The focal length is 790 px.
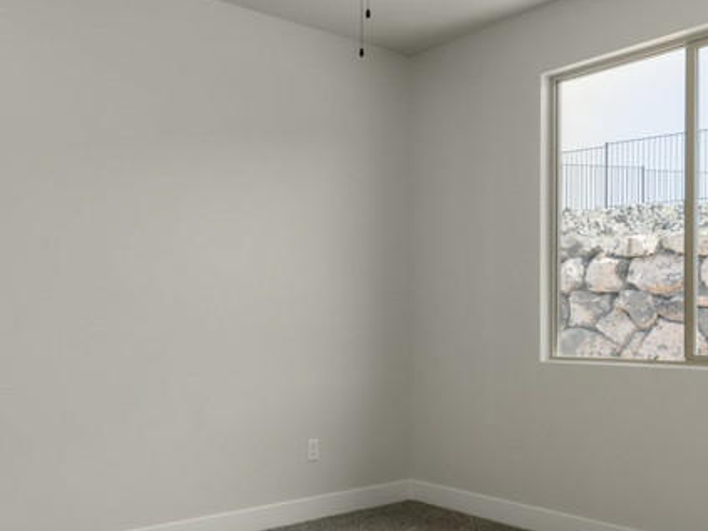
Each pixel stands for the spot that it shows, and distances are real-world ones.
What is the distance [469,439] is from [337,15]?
7.73 ft

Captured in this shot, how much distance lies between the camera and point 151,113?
3671mm

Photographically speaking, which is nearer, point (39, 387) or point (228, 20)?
point (39, 387)

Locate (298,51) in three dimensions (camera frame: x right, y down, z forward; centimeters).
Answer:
(-30, -112, 428)

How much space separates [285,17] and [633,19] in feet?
5.59

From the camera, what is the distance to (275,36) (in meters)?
4.17

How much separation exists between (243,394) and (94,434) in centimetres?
79

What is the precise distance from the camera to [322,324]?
14.0ft

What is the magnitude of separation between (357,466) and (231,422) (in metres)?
0.90

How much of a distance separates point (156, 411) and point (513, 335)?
6.03 ft

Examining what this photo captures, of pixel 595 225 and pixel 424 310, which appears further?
pixel 424 310

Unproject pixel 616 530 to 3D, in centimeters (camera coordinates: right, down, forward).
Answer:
(120, 122, 356)

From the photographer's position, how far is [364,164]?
4.53 meters

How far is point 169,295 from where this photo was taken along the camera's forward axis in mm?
3675

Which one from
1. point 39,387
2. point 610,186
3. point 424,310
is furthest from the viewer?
point 424,310

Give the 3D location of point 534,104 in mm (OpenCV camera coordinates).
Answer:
(910, -798, 4076)

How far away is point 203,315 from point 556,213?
185 centimetres

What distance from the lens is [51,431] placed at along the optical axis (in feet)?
10.7

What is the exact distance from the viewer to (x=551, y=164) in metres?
4.09

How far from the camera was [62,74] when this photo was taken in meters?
3.41

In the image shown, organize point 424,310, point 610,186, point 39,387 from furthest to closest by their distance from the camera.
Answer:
point 424,310, point 610,186, point 39,387

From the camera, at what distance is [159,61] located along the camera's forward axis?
12.2ft
